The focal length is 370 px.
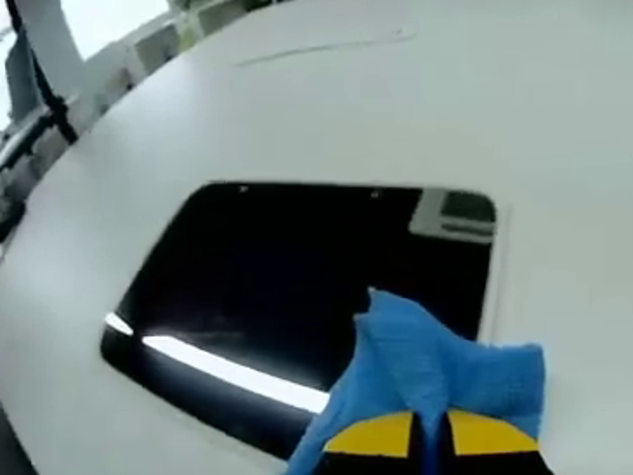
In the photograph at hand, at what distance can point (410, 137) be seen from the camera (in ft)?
0.836

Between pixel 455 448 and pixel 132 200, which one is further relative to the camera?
pixel 132 200

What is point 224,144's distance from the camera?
344 millimetres

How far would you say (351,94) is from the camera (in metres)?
0.336

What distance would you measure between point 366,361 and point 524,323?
0.239ft

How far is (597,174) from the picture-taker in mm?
175

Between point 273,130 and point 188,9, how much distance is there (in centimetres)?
436.1

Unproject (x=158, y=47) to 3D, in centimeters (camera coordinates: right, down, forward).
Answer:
(-217.9, -236.6, 395.5)

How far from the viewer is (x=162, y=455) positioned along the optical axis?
0.496ft

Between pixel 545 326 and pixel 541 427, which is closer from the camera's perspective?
pixel 541 427

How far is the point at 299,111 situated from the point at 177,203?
0.142 meters

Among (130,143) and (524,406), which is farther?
(130,143)

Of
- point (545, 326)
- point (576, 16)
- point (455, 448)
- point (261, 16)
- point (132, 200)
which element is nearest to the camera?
point (455, 448)

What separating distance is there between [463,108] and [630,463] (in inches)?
10.55

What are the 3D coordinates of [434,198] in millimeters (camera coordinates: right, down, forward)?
(65, -22, 196)

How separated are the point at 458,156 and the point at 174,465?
0.809 ft

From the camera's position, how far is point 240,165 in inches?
11.94

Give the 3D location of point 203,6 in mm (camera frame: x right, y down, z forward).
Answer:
(-1375, -2421, 3246)

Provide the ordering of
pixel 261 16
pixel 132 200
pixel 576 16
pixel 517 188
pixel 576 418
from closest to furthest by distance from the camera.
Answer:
1. pixel 576 418
2. pixel 517 188
3. pixel 132 200
4. pixel 576 16
5. pixel 261 16

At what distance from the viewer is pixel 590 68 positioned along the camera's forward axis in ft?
0.874

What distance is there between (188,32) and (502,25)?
3909 mm

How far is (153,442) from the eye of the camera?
0.157m

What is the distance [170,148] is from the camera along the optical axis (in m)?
0.396
